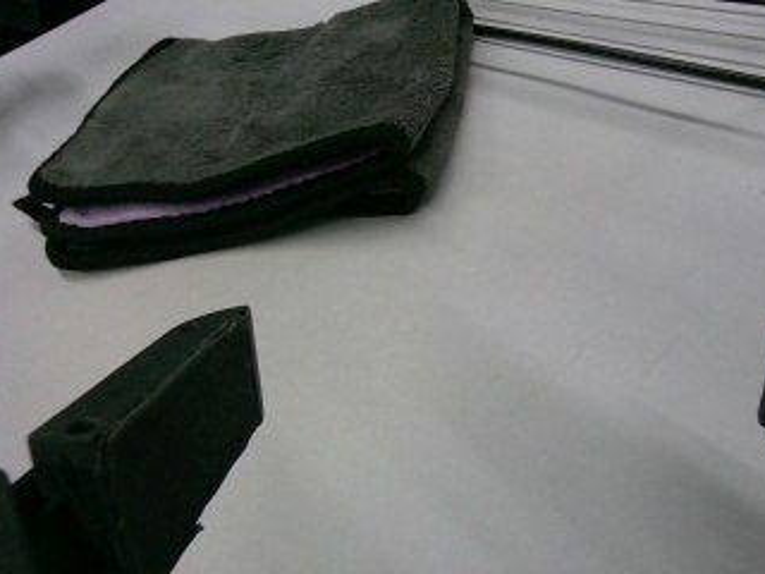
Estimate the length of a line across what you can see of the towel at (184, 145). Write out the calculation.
True span ≈ 21.3 cm
Edge pixels: (33, 173), (461, 96)
Apparent span = √((461 − 33)² + (173 − 96)²) = 435 px
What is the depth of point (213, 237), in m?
0.22
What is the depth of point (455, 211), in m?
0.20
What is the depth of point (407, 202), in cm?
20.7
